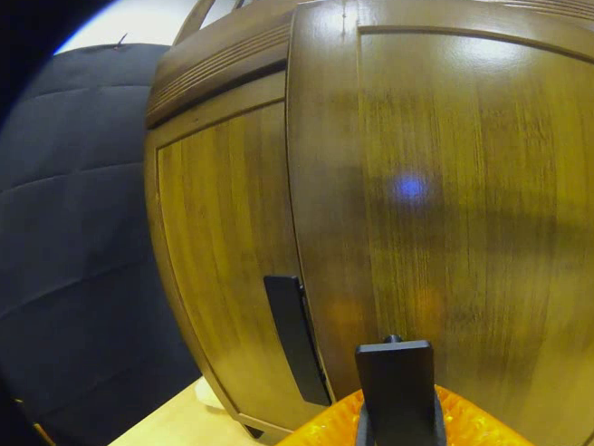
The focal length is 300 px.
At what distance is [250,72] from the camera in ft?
0.84

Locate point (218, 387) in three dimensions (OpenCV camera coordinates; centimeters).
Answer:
(-15.4, 28.3, 39.4)

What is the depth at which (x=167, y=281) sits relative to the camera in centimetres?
38.6

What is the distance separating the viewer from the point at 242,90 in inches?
10.32

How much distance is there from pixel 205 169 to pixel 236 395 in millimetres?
363

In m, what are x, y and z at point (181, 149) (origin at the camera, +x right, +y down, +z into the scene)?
(-0.147, -0.101, 0.324)

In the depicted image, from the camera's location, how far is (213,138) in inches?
11.40

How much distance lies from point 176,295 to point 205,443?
0.40 m

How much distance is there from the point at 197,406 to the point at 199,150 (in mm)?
656

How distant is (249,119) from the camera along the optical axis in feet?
0.85

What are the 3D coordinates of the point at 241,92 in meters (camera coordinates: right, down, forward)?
(-0.068, -0.146, 0.263)

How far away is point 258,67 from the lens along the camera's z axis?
249 millimetres

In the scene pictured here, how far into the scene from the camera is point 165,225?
0.36m

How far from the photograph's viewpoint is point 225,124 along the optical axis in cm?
27.7

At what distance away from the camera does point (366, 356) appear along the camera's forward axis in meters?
0.11
